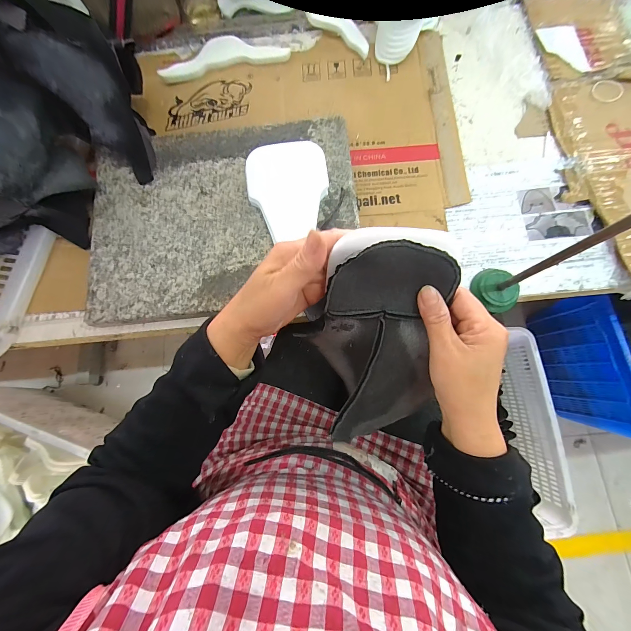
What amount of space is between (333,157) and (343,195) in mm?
68

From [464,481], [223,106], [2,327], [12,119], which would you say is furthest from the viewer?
[223,106]

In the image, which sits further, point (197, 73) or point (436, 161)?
point (197, 73)

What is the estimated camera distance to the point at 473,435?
23.9 centimetres

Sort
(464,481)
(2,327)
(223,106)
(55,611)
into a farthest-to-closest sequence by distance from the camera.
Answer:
(223,106) → (2,327) → (464,481) → (55,611)

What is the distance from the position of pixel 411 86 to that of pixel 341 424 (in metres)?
0.552

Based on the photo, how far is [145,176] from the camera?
0.425 meters

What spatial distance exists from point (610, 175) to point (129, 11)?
0.818 m

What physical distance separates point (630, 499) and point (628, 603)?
32.2 cm

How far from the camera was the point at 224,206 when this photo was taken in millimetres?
413

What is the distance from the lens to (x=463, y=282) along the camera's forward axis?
0.402m

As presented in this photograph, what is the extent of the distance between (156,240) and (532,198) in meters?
0.570

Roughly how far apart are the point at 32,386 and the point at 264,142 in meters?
1.436

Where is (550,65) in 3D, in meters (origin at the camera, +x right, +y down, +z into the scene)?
(0.395, -0.420, 0.463)

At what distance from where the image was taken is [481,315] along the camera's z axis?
0.772ft

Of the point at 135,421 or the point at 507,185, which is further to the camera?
the point at 507,185

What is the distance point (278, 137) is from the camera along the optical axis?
43.2cm

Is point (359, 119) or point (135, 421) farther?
point (359, 119)

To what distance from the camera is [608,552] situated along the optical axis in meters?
0.948

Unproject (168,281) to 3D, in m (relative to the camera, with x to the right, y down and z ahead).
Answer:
(-0.209, -0.049, 0.392)

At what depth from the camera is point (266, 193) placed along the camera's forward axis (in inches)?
15.53

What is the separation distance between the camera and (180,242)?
1.328 feet

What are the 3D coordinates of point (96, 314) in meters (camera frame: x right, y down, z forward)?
(-0.307, -0.001, 0.387)
